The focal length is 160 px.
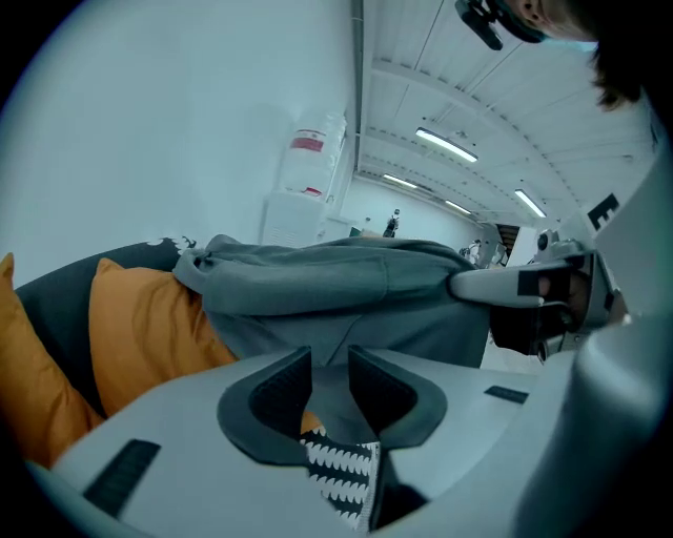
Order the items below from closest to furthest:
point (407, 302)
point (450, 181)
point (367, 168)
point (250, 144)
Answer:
point (407, 302) → point (250, 144) → point (450, 181) → point (367, 168)

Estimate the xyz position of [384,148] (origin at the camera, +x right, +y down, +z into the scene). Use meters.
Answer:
(1.348, -3.093, 3.359)

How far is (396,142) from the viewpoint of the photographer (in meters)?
2.76

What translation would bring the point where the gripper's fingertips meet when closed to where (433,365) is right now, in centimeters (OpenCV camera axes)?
(4.6, -0.3, -4.3)

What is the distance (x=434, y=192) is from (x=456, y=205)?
38.15 inches

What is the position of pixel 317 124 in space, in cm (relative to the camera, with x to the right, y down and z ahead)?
(-7.2, -71.7, 61.7)

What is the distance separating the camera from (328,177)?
0.78 m

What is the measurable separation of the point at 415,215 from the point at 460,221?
1773 millimetres

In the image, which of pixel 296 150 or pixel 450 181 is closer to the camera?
pixel 296 150

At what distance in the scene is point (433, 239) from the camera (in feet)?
16.74

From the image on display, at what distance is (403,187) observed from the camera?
4.90 meters

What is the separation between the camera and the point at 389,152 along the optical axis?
11.434 ft

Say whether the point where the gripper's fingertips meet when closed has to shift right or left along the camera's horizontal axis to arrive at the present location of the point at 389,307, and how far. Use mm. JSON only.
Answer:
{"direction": "right", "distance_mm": 38}

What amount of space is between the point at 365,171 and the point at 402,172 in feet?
4.29

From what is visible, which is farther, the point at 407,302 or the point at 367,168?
the point at 367,168

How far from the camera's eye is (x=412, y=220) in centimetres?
512.5

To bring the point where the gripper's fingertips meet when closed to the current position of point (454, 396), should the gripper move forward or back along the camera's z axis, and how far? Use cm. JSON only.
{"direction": "back", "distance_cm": 6.8}

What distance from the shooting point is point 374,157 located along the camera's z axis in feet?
13.12

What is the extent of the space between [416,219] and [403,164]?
2.01 meters

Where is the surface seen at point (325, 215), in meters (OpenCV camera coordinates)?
(-0.033, -0.284, 0.814)

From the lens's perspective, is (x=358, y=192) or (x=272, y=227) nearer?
(x=272, y=227)

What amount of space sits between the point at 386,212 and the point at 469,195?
2.79 metres

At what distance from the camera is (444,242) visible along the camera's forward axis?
16.530 ft

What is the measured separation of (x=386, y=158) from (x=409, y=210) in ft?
6.70

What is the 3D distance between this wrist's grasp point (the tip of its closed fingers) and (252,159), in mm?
740

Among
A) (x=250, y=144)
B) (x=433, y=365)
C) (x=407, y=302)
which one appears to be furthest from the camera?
(x=250, y=144)

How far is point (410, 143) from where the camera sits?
2709 mm
